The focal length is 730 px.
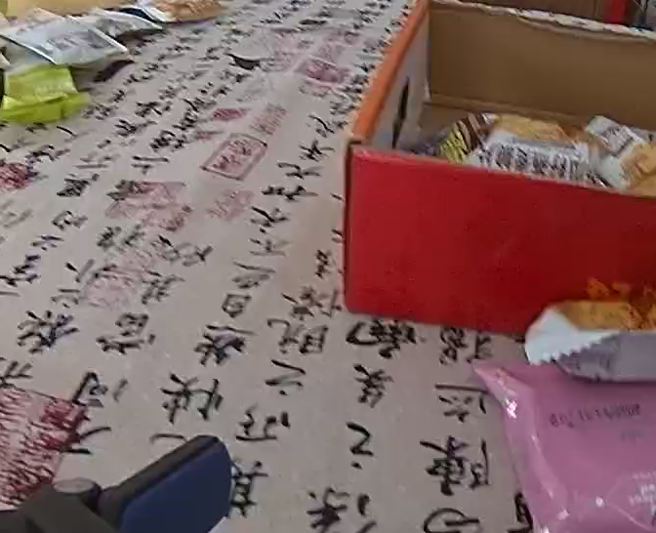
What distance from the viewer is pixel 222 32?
0.572 metres

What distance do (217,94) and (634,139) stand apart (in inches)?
10.14

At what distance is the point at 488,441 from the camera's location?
223mm

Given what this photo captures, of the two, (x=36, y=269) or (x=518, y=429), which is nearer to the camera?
(x=518, y=429)

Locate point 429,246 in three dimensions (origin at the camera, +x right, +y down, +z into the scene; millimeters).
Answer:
(34, -7, 249)

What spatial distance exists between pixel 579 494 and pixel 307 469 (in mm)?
80

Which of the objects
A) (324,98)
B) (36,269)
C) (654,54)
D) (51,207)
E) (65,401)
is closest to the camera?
(65,401)

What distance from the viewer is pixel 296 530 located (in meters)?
0.195

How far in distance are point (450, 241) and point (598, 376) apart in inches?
2.71

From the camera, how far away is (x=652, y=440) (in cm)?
19.5

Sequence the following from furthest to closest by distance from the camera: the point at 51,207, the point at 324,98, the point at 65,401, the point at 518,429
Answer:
the point at 324,98 > the point at 51,207 > the point at 65,401 > the point at 518,429

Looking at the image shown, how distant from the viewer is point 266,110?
0.428 m

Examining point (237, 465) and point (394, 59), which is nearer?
point (237, 465)

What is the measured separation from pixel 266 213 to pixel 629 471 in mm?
204

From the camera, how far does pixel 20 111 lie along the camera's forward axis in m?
0.396

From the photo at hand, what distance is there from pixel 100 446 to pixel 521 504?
13.0 centimetres

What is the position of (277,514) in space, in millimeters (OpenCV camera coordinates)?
(-16, 70, 199)

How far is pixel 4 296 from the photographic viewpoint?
278mm

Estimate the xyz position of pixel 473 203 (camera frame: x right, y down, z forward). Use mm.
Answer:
(47, -21, 234)

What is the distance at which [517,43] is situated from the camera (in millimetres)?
417

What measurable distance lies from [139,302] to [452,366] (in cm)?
12.2

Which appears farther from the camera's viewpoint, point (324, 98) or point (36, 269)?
point (324, 98)

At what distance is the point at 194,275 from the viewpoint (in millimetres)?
294
